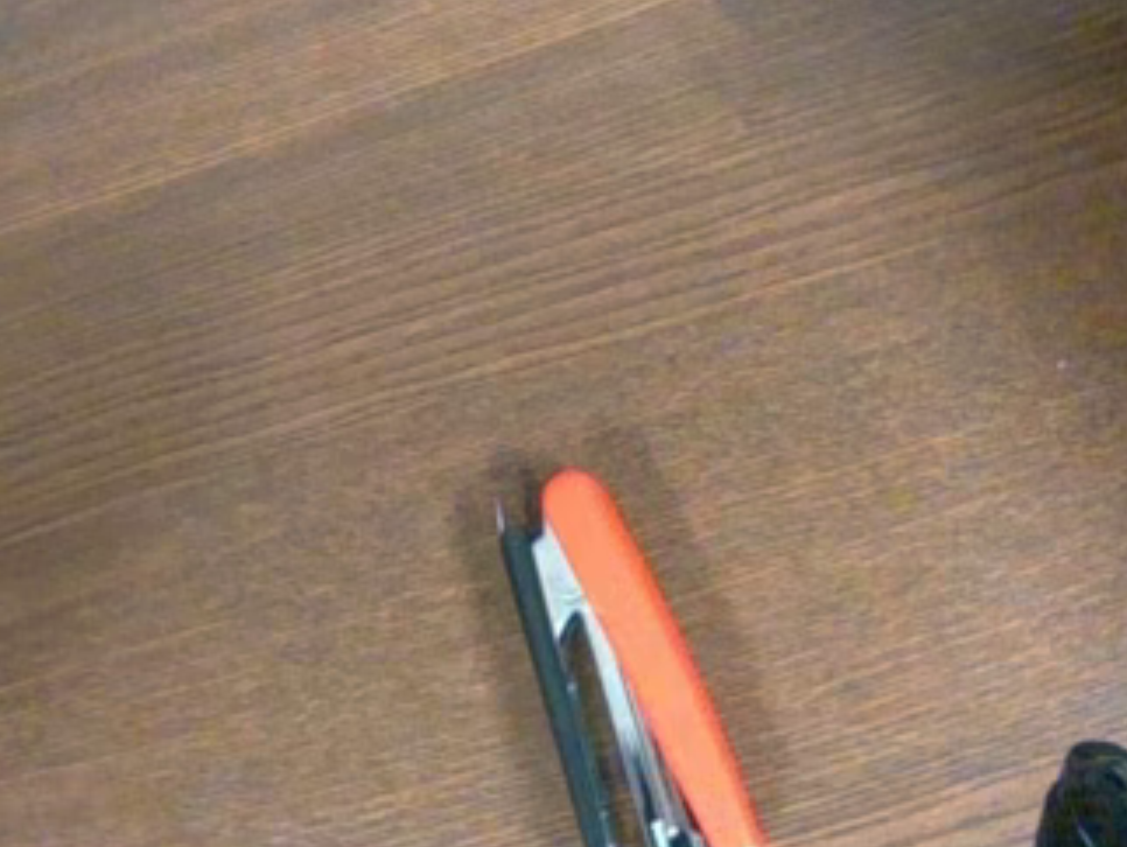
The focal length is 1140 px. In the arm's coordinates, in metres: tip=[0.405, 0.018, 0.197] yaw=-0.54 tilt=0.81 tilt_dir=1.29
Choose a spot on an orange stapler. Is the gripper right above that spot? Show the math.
Orange stapler: at (603, 628)
Going straight down, the gripper lands at: (695, 791)
Error right in the picture ≈ -0.020 m
Error up in the picture ≈ 0.038 m
Picture right, in the arm's axes = (cos(yaw), sin(yaw)) = (cos(-0.54), sin(-0.54)) = (0.858, -0.514)
Picture up, in the arm's axes = (-sin(yaw), cos(yaw)) = (0.514, 0.858)
Move = error right × picture right + error up × picture up = -0.020 × (0.858, -0.514) + 0.038 × (0.514, 0.858) = (0.002, 0.043) m
New position = tip + move = (0.405, 0.018) + (0.002, 0.043) = (0.407, 0.061) m
Distance to move = √(0.002² + 0.043²) = 0.043 m
Lined up (within 0.02 m)? 0.043 ≥ 0.02, so no
